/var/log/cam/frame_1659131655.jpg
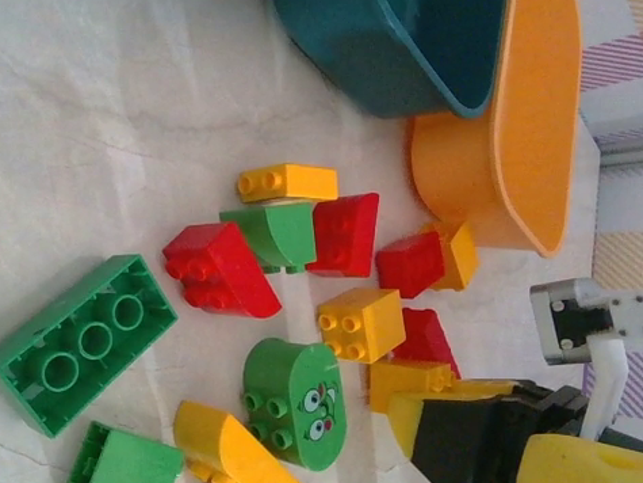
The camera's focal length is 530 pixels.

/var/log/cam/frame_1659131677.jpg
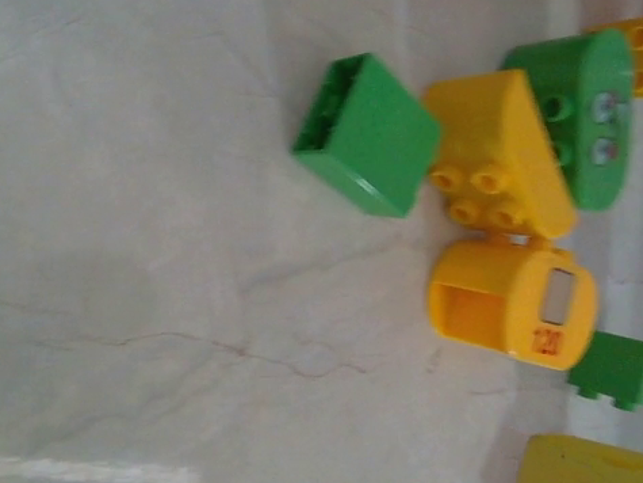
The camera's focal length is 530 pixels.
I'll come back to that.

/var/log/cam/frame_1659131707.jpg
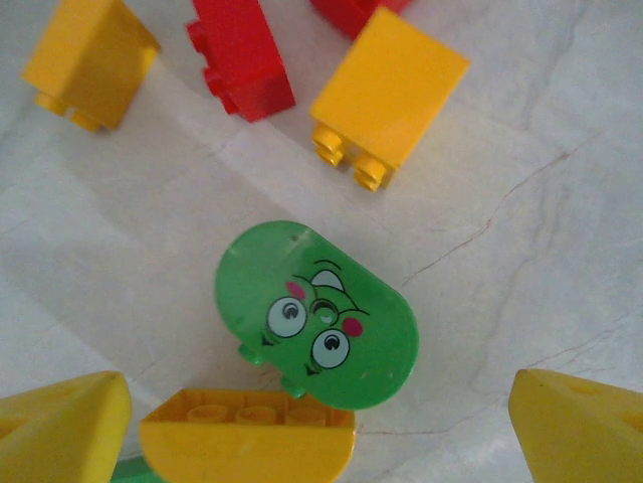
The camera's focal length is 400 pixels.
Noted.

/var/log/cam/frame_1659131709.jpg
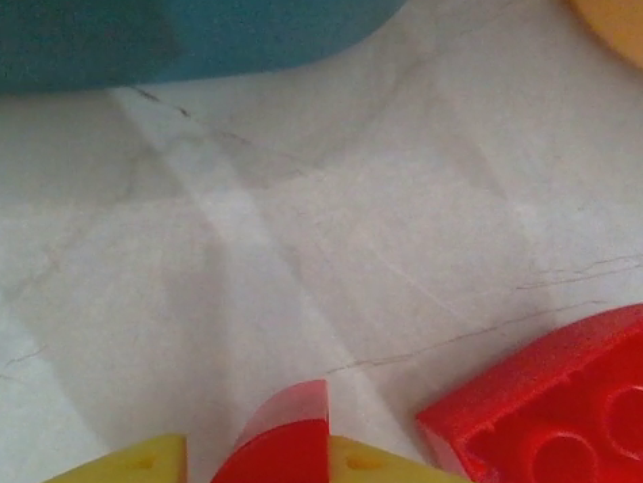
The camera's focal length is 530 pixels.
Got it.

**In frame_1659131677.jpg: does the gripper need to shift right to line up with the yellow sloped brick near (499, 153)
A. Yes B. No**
A

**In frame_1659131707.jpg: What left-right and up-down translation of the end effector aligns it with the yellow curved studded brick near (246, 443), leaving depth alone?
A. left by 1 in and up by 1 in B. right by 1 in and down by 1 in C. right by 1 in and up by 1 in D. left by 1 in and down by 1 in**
D

